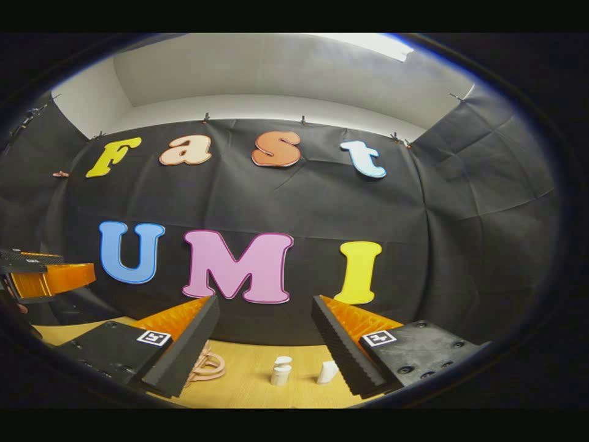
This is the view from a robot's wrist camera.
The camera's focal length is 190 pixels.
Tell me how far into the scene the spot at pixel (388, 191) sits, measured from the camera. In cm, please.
71.7 cm.
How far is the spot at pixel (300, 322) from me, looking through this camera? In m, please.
0.560 m.
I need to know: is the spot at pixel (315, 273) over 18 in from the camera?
Yes.
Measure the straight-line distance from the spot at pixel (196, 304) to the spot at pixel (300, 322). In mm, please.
568 mm.
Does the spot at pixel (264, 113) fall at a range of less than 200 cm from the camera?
Yes.
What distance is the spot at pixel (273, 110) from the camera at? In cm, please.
99.6 cm.
